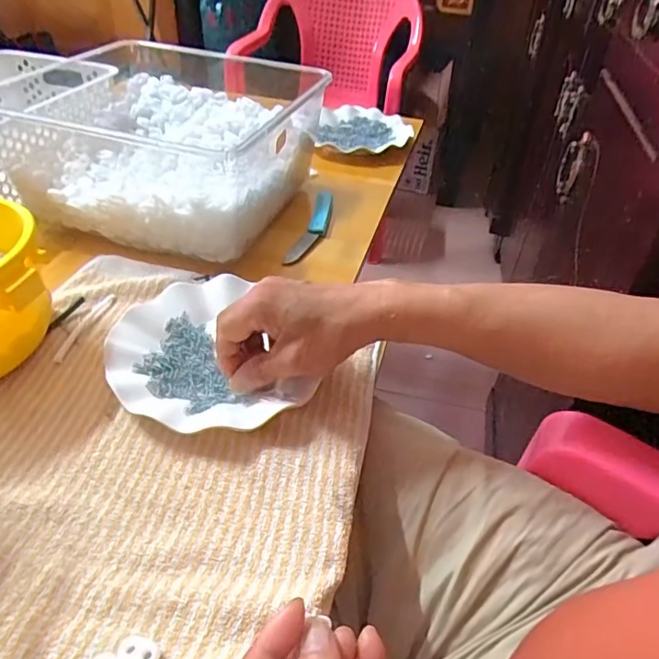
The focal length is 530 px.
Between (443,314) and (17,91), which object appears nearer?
(443,314)

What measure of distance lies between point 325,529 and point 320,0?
1.520m

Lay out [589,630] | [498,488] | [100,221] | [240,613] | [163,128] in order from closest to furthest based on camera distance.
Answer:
[589,630], [240,613], [498,488], [100,221], [163,128]

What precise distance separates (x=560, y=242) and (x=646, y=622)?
4.803ft

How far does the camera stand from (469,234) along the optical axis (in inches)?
63.41

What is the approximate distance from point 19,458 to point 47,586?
10.6cm

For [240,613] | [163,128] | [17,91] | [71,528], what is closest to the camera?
[240,613]

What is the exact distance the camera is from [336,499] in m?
0.365

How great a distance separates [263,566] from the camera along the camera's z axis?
0.329 meters

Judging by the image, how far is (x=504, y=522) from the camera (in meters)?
0.403

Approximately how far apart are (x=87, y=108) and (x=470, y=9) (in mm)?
1290

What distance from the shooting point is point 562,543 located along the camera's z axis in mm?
391

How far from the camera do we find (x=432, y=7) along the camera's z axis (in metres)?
1.530

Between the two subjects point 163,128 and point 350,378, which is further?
point 163,128

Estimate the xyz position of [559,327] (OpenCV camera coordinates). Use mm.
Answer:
(162, -1, 371)

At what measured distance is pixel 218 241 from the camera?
54.9cm

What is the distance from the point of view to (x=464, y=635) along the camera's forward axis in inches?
14.91

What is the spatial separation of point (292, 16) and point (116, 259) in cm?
120.7

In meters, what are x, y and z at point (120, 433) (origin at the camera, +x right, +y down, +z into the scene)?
(-0.158, 0.079, 0.402)

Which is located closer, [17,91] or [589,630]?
[589,630]

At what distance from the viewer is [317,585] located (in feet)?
1.052

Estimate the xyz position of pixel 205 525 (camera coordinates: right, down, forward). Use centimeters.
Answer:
(-8.2, 13.0, 34.9)

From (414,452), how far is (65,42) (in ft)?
8.966
